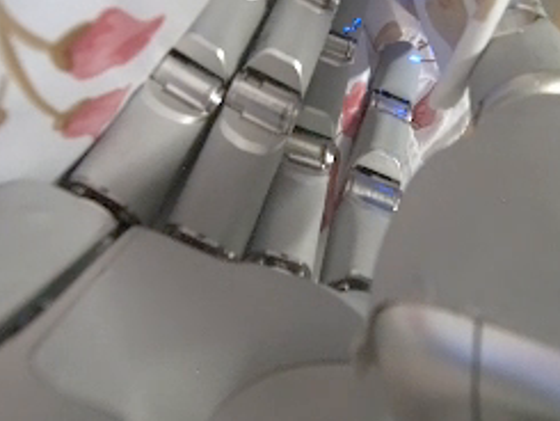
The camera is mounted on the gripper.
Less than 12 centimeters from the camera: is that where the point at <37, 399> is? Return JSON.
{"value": true}
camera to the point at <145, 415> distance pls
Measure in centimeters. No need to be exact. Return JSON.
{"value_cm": 6}
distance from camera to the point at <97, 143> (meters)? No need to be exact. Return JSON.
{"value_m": 0.09}
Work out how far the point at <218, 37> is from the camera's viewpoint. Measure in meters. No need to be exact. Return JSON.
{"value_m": 0.10}
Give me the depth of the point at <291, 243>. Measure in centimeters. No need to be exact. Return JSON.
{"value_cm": 10}
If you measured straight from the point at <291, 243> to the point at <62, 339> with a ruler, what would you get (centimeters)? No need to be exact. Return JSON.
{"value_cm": 5}
